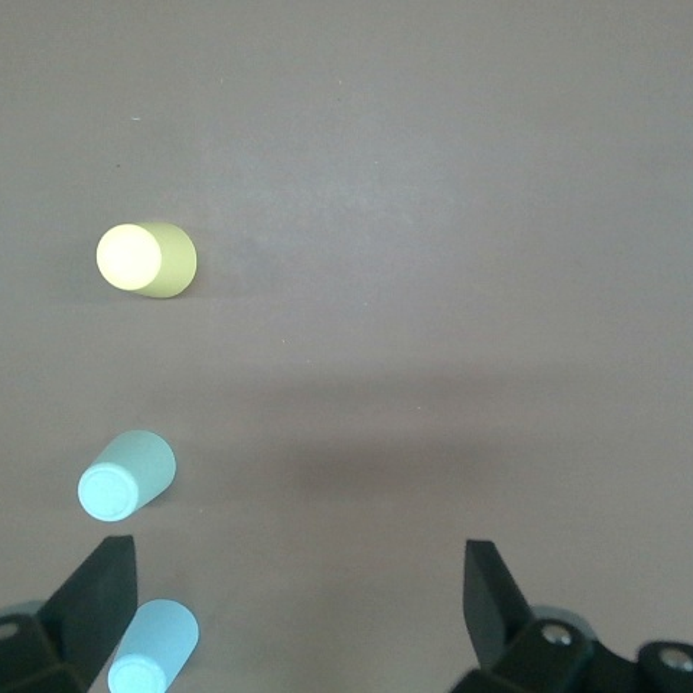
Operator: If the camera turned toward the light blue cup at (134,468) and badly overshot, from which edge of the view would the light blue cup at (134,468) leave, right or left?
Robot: right
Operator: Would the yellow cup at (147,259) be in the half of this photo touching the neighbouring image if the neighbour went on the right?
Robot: no
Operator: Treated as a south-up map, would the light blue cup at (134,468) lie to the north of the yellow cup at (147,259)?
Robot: yes
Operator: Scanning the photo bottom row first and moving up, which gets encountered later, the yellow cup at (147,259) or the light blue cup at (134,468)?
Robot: the yellow cup
